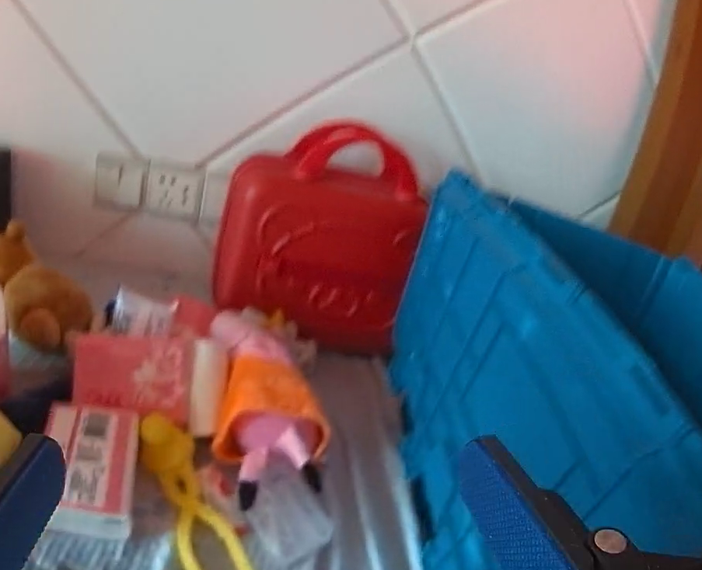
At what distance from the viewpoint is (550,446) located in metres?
0.230

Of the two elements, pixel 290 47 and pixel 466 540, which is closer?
pixel 466 540

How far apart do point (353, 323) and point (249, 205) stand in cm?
20.0

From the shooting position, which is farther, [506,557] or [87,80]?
[87,80]

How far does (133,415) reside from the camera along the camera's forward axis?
38.9cm

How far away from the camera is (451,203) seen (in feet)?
1.423

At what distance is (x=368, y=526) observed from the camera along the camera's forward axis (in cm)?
40.9

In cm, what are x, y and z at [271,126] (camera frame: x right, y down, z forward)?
(-10.4, -21.9, 63.2)

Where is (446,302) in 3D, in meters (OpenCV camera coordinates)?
(0.082, 0.014, 0.406)

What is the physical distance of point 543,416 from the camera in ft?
0.801

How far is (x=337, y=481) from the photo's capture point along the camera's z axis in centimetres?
45.1

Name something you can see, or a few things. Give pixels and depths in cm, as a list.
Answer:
- blue crate [584, 390]: 21.9 cm
- yellow toy [187, 467]: 38.9 cm
- orange dress [265, 390]: 41.3 cm

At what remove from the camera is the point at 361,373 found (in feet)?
2.017

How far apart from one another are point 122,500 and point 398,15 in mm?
648

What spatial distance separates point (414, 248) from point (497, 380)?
295mm

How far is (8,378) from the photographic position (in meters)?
0.357

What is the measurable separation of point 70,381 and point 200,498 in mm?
183

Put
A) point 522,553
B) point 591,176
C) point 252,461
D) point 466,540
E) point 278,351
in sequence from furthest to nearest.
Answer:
1. point 591,176
2. point 278,351
3. point 252,461
4. point 466,540
5. point 522,553
